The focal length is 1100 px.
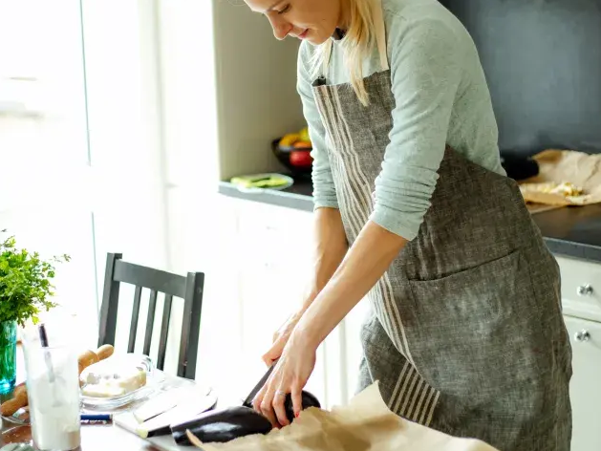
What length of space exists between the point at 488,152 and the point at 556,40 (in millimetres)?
1343

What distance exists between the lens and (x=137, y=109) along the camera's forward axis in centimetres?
358

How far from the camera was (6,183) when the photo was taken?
3430mm

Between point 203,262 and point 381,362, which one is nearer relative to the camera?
point 381,362

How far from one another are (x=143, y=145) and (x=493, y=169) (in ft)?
6.40

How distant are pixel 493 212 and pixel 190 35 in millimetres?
1773

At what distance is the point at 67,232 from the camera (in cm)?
363

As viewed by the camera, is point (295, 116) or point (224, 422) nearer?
point (224, 422)

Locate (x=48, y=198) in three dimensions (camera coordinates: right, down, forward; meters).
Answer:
(-0.81, -0.09, 3.54)

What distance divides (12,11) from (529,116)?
1613 mm

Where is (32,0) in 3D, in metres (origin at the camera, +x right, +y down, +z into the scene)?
(-0.85, -0.71, 3.45)

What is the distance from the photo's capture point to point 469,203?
6.10ft

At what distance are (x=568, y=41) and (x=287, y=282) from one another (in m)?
1.05

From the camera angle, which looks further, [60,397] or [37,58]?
[37,58]

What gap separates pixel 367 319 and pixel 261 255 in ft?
4.05

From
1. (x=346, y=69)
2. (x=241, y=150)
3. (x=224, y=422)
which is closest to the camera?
(x=224, y=422)

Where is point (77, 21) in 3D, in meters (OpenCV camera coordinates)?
(-0.73, -0.67, 3.57)

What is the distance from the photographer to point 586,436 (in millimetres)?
2585

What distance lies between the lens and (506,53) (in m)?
3.20

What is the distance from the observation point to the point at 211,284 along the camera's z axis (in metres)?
3.53

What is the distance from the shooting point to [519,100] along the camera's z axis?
10.5 ft

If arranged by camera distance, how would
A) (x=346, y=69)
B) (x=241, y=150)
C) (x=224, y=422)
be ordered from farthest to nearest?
(x=241, y=150)
(x=346, y=69)
(x=224, y=422)

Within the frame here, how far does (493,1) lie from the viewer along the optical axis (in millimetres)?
3196
